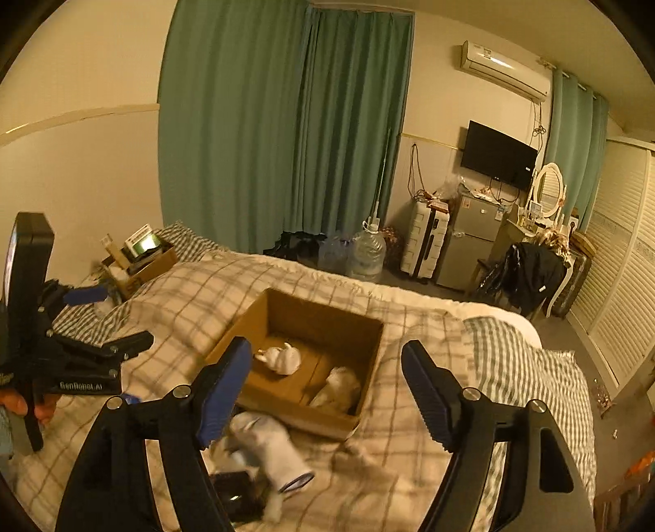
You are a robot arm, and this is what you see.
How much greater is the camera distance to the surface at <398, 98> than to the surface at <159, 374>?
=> 1479 mm
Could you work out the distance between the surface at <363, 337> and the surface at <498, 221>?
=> 1841 mm
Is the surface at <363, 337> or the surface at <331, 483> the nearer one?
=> the surface at <331, 483>
